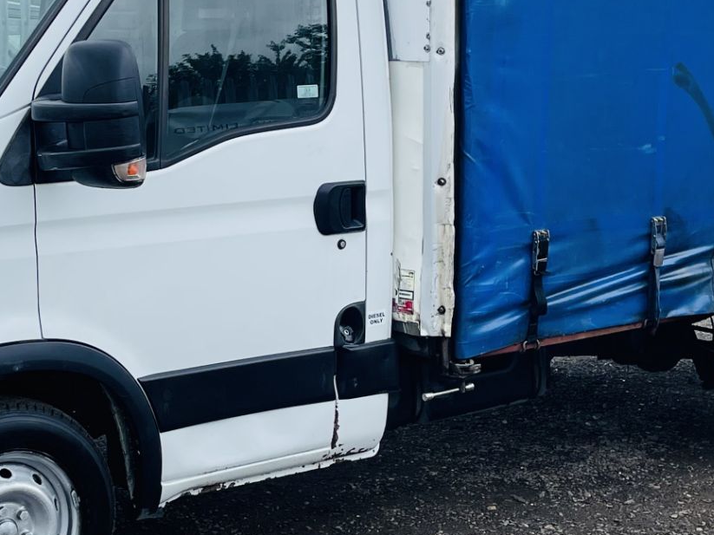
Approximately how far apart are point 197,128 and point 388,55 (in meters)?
0.77

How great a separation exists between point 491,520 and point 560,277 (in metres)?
1.06

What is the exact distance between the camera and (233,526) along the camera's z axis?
18.0 ft

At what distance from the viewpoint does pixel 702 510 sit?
19.4 feet

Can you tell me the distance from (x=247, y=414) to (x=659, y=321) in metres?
1.77

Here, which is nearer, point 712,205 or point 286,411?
point 286,411

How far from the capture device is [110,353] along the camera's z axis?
4.36 m

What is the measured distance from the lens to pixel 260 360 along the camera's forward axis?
472cm

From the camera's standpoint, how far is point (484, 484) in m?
6.12

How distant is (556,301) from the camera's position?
5.27 metres

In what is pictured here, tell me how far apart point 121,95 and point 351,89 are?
101cm

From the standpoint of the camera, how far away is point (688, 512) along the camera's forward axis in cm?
589

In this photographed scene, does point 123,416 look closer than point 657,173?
Yes

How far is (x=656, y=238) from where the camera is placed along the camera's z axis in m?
5.53

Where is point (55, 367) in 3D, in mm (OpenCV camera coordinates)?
(-886, 293, 4205)

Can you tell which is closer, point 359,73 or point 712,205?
point 359,73

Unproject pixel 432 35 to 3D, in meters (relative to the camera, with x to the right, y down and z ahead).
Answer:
(0.25, -0.77, 4.73)

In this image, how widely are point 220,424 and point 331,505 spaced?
1218mm

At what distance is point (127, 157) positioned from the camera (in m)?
4.14

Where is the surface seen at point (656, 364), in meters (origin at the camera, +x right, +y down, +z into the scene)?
(1.37, 0.44, 6.72)

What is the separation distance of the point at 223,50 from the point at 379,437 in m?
1.48
